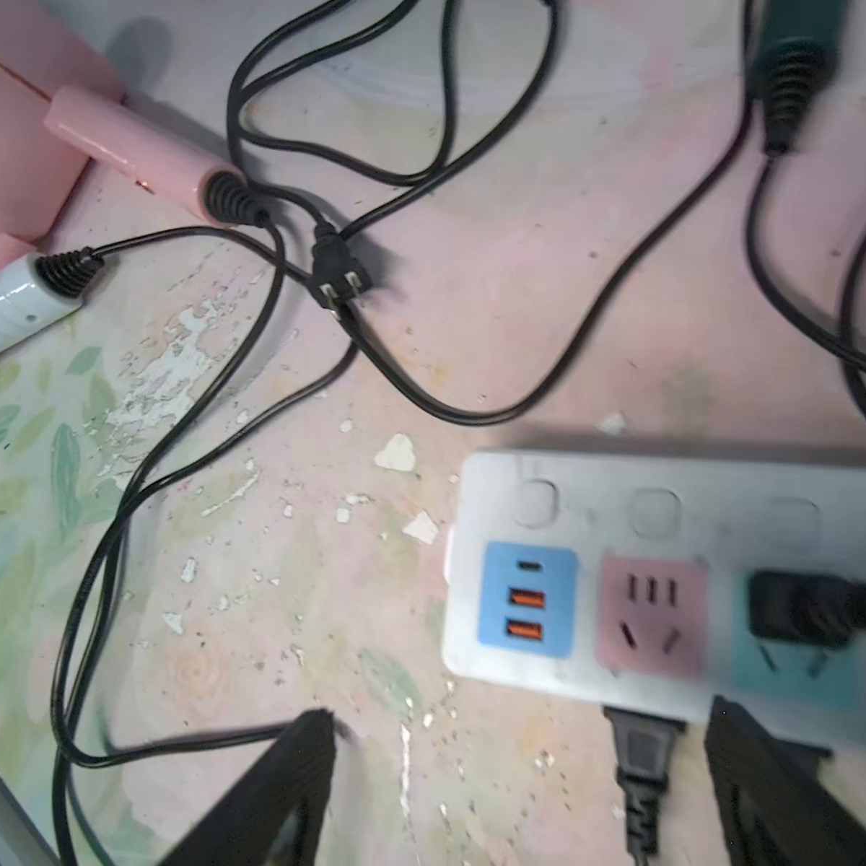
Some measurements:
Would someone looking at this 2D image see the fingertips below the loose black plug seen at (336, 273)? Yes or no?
Yes.

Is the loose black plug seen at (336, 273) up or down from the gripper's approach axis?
Go up.

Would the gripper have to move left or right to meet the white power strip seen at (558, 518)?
Going by the photo, right.

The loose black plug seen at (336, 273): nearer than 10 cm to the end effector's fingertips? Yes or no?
no

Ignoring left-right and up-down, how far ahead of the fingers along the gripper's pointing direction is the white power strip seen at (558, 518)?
It's 81 mm.

